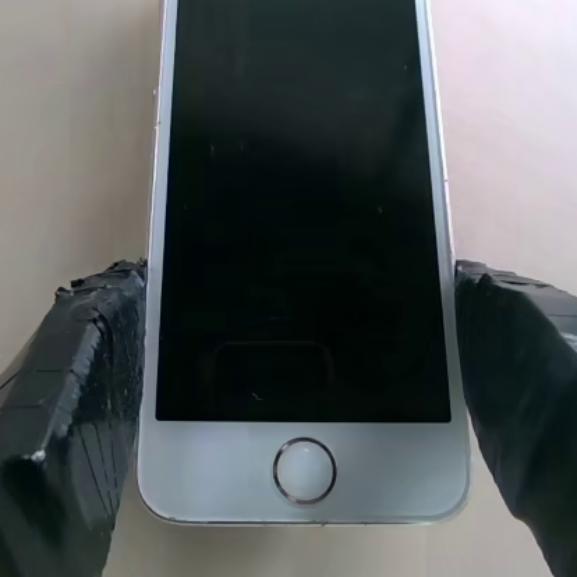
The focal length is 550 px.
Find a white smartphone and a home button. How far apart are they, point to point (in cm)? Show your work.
White smartphone: at (305, 403), depth ≈ 8.9 cm
Home button: at (305, 471), depth ≈ 8.7 cm
Difference across the image ≈ 1.0 cm
Depth difference = 8.9 - 8.7 = 0.2 cm
Straight-line distance = √(difference across the image² + depth difference²) = √(1.0² + 0.2²) = 1.0 cm
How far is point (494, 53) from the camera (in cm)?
13.1
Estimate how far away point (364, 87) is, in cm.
10.6
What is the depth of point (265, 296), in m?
0.093
